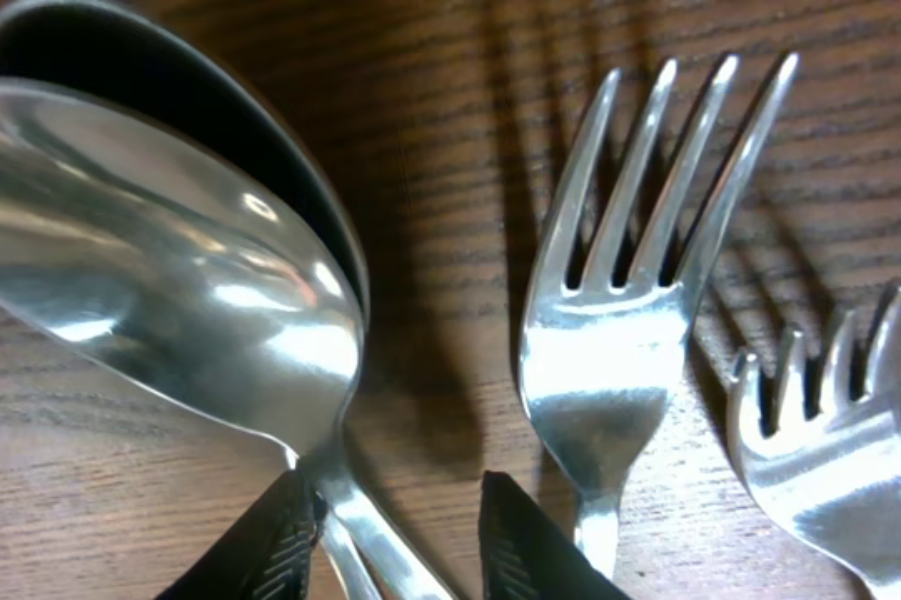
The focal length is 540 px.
claw alignment to the large metal spoon @ (135, 249):
left 0.036 metres, then up 0.046 metres
the fork @ (606, 330) horizontal offset from tool tip:
right 0.033 metres
wrist image vertical delta from the gripper's centerline to the fork @ (606, 330):
up 0.032 metres
the large metal spoon @ (135, 249) camera depth:
0.076 metres
the fork @ (606, 330) depth from viewpoint:
0.084 metres
